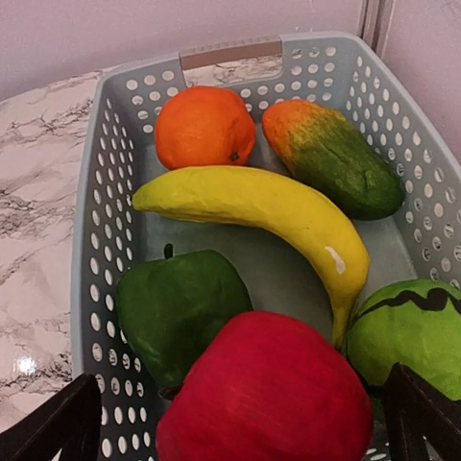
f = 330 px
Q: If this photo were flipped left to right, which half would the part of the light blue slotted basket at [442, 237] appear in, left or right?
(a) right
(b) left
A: (b) left
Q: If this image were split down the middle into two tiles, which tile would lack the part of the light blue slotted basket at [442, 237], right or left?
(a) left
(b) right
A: (a) left
